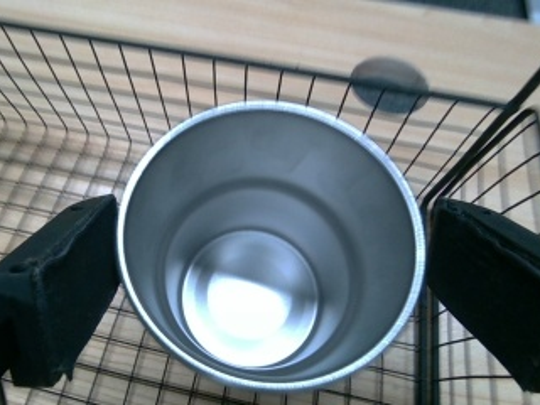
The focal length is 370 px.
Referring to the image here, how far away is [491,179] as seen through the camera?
211mm

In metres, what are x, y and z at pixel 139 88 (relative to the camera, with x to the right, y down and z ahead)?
(-0.082, -0.072, 0.225)

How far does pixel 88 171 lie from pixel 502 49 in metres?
0.279

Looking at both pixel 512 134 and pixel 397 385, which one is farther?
pixel 512 134

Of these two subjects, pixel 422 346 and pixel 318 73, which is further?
pixel 422 346

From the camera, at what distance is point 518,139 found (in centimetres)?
22.6

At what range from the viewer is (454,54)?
25.6cm

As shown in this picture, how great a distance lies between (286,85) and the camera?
0.234 m

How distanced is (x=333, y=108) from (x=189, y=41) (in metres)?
0.109

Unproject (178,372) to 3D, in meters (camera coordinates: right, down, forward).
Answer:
(-0.039, 0.072, 0.154)

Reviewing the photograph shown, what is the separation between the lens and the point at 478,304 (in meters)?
0.078

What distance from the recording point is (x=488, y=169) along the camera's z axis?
0.214m

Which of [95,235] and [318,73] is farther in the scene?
[318,73]

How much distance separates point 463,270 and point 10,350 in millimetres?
88

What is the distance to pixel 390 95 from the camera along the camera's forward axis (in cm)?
23.4

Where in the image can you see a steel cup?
(270, 245)

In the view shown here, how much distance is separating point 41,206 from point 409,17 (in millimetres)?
273

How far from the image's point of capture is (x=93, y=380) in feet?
0.491
